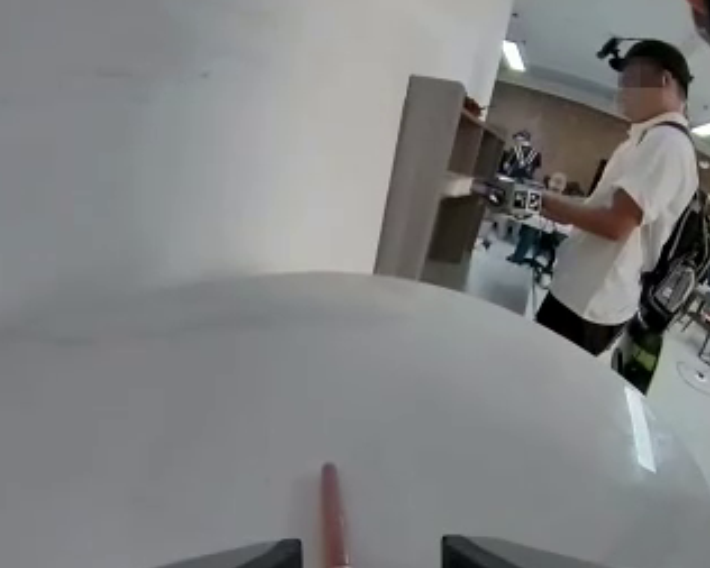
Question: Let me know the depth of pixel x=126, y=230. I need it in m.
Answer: 0.344 m.

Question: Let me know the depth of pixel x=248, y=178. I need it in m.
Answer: 0.485 m.

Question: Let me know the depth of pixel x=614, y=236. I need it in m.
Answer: 0.738 m.

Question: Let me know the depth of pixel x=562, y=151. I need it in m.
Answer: 4.417 m.

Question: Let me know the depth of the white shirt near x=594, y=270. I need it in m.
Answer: 0.791 m.

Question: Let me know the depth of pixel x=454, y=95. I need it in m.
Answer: 0.762 m.

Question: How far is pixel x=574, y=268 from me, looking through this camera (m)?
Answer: 0.845 m.

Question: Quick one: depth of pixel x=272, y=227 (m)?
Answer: 0.565 m.

